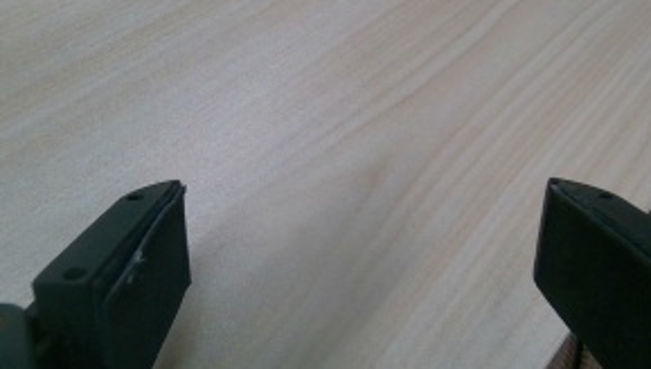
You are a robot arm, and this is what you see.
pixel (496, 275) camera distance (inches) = 6
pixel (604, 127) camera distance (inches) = 7
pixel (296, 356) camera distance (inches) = 5
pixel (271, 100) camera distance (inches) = 6
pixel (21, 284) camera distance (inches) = 4
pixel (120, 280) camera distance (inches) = 3
